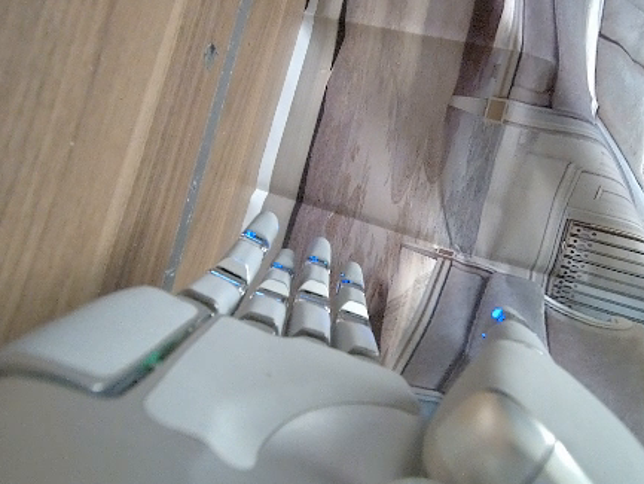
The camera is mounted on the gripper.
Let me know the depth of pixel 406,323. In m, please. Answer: ~0.388 m
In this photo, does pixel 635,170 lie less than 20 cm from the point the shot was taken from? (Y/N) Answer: N
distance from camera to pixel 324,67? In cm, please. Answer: ~46.0 cm
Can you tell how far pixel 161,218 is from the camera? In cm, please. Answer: ~22.8 cm
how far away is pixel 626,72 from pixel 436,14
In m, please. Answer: ~0.342 m
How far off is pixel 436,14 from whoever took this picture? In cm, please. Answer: ~41.9 cm
